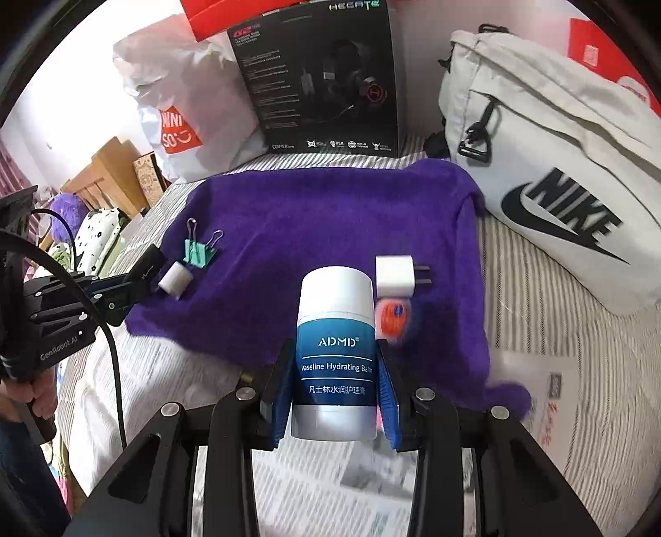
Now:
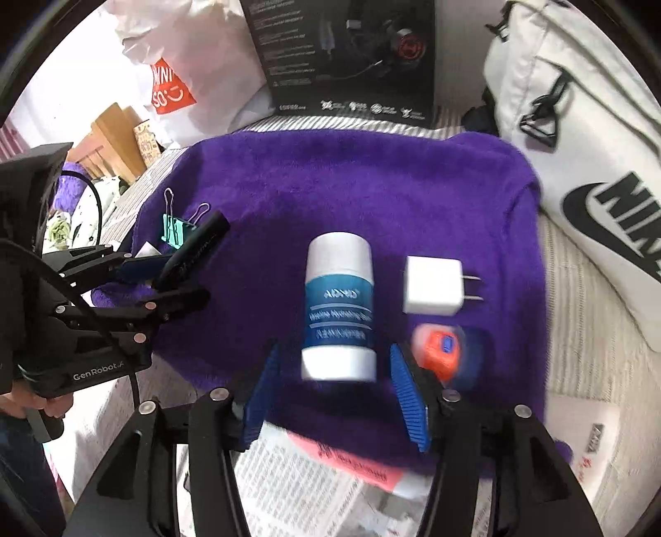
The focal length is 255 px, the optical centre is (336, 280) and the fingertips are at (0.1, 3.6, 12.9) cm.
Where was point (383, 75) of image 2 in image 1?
[355, 116]
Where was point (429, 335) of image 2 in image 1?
[385, 306]
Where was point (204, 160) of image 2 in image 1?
[214, 194]
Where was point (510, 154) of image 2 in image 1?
[454, 173]
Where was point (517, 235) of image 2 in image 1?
[462, 234]
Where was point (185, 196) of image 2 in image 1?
[202, 224]
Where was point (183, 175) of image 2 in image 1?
[198, 207]
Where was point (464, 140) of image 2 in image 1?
[419, 166]
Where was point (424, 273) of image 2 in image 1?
[387, 267]
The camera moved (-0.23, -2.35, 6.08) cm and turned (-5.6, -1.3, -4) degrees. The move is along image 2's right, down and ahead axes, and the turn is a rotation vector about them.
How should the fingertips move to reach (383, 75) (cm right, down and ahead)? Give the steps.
Same point in image 1: (355, 116)
Lens distortion: too large to triangulate
Depth by eye ≈ 19.8 cm
Right of the camera ≈ 4.9 cm
Down from the camera ≈ -21.4 cm
From the fingertips = (right, down, depth) - fingertips = (4.9, -21.4, 19.8) - (0.1, 3.6, 12.9) = (4.8, -25.0, 6.9) cm
Between the fingers? no
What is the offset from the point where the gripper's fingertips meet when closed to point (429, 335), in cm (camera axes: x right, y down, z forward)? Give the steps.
Same point in image 1: (385, 306)
Lens distortion: small
Without the rotation = (385, 306) rotated by (5.6, 1.3, 4) degrees = (390, 285)
Disparity in y = 285 - 335 = -50 px
Pixels from centre = 285 - 280 = 5 px
Depth = (focal length × move down - pixels from centre × move ahead) / disparity = (255 × (-2.35) - 5 × 6.08) / (-50) = (-599.25 - 30.4) / (-50) = -629.65 / (-50) = 12.6 cm
Right of the camera ≈ 4.9 cm
Down from the camera ≈ 2.9 cm
From the fingertips = (right, down, depth) - fingertips = (4.9, 2.9, 12.6) - (0.1, 3.6, 12.9) = (4.8, -0.7, -0.3) cm
Between the fingers? maybe
